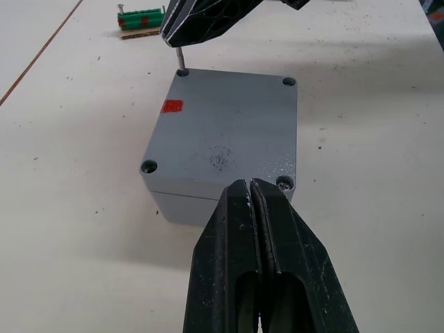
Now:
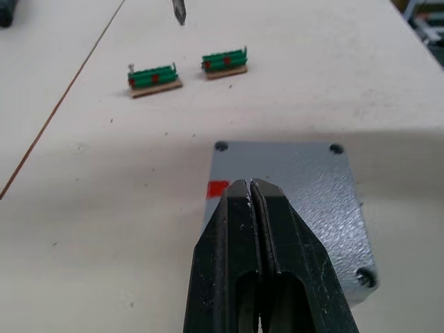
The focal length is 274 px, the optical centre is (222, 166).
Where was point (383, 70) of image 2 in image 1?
[372, 31]
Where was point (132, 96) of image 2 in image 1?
[122, 37]
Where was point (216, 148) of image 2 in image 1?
[179, 74]
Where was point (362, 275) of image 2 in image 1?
[283, 183]
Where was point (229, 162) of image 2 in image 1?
[187, 86]
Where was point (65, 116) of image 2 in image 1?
[56, 51]
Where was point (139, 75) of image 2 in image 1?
[129, 16]
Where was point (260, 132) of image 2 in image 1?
hidden
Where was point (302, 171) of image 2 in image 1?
[251, 98]
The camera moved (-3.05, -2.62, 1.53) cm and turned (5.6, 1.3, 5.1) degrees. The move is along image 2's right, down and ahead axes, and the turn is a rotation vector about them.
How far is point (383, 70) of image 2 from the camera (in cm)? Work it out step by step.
Match in image 1: (372, 31)
Lens distortion: small
With the camera's turn undone = (372, 31) rotated by (-5.6, -1.3, -5.1) degrees = (347, 53)
Shift in x = 347 - 383 = -36 px
Pixels from centre = 347 - 222 = 125 px
Depth = (focal length * move right - pixels from centre * move ahead) / shift = (274 * (-3.05) - 125 * 1.53) / (-36) = (-835.7 - 191.25) / (-36) = -1026.95 / (-36) = 28.5 cm
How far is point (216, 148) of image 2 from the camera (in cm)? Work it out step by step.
Match in image 1: (179, 74)
Lens distortion: small
With the camera's turn undone = (179, 74) rotated by (-5.6, -1.3, -5.1) degrees = (167, 107)
Shift in x = 167 - 216 = -49 px
Pixels from centre = 167 - 222 = -55 px
Depth = (focal length * move right - pixels from centre * move ahead) / shift = (274 * (-3.05) - (-55) * 1.53) / (-49) = (-835.7 - (-84.15)) / (-49) = -751.55 / (-49) = 15.3 cm
